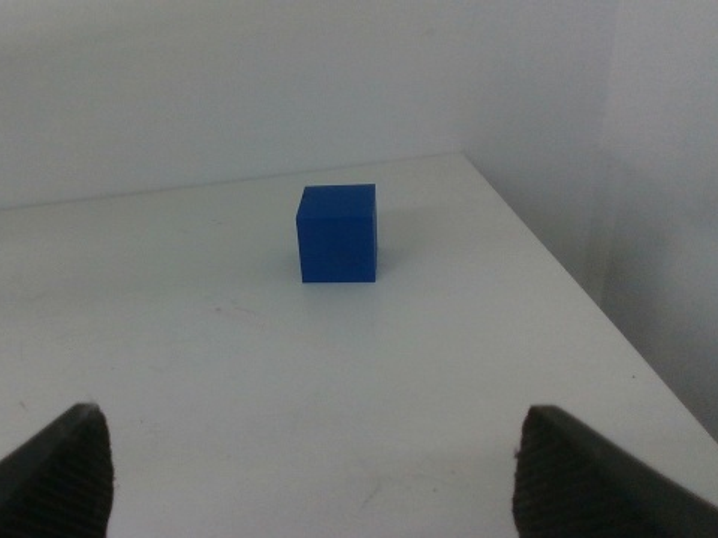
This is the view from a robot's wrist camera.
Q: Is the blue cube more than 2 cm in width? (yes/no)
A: Yes.
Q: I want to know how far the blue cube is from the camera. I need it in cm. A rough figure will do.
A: The depth is 43 cm.
